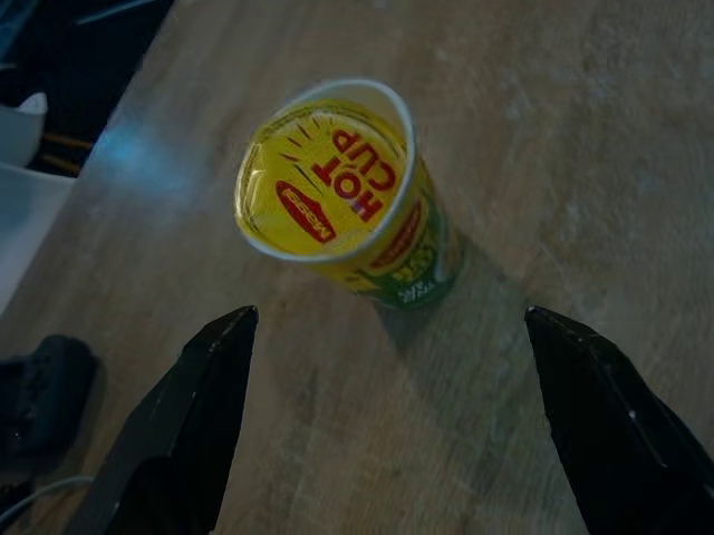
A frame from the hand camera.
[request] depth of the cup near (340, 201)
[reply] around 18.8 centimeters
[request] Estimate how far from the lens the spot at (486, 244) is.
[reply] around 24.2 centimeters
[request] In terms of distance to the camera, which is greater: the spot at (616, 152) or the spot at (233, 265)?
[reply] the spot at (233, 265)
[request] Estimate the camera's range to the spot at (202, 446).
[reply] around 7.4 centimeters
